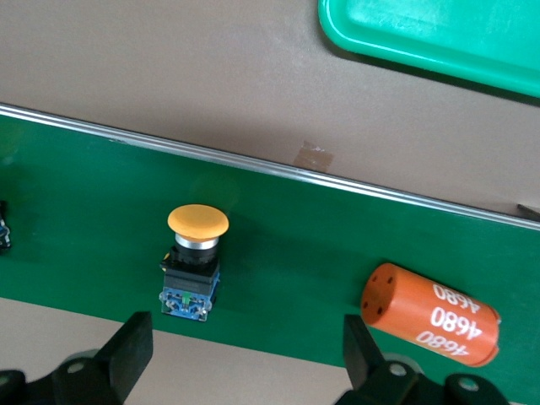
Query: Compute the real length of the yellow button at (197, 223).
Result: Approximately 39 mm.
